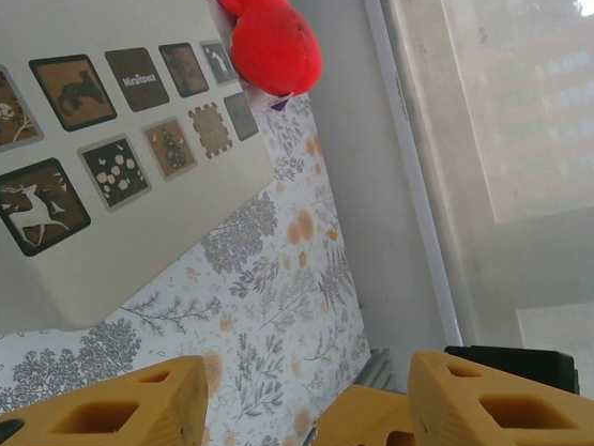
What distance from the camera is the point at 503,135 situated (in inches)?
26.88

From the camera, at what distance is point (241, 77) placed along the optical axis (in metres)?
0.547

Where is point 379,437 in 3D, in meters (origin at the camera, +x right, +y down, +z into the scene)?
(0.026, 0.067, 0.131)

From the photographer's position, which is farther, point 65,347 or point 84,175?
point 65,347

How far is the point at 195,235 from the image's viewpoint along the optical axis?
0.968 ft

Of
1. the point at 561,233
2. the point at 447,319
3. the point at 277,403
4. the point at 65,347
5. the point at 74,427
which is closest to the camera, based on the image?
the point at 74,427

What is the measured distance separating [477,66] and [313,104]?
297 mm

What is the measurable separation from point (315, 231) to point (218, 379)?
0.960ft

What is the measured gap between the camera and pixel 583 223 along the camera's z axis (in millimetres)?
664

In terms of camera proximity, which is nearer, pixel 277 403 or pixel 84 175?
pixel 84 175

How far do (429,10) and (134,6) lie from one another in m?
0.574

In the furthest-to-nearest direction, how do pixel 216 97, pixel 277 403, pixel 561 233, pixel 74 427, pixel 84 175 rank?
pixel 561 233, pixel 277 403, pixel 216 97, pixel 84 175, pixel 74 427

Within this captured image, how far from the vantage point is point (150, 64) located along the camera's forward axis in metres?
0.286

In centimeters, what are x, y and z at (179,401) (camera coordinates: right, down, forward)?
(-2.1, 3.2, 7.7)

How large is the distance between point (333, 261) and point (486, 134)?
331 mm

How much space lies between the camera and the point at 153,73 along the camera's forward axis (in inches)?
11.32

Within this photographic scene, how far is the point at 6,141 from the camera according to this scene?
0.645 feet

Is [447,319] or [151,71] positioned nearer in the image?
[151,71]

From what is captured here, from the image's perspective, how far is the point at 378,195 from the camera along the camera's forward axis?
30.73 inches

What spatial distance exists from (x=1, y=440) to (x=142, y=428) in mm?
20

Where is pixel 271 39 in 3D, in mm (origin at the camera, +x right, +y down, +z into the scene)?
(-31, -220, 500)

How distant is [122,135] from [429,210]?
0.597 metres

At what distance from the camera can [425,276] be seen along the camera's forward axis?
2.506 feet
